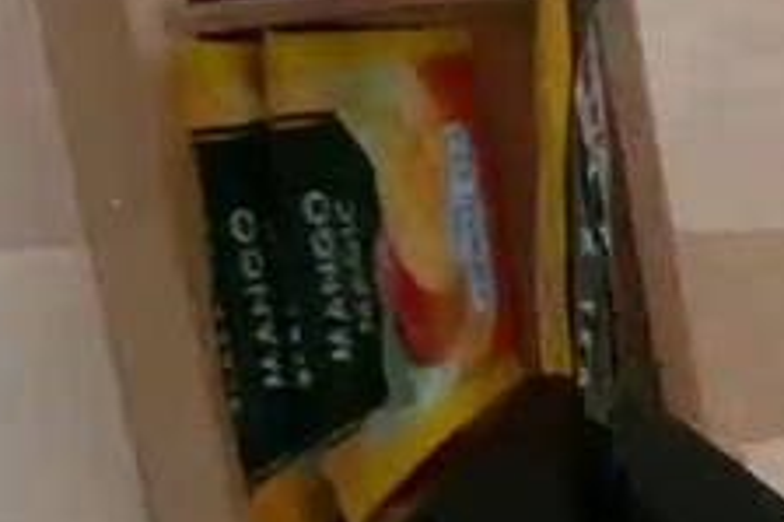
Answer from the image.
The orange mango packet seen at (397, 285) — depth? ~15.1 centimetres.
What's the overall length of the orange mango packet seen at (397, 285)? ~5.7 centimetres.
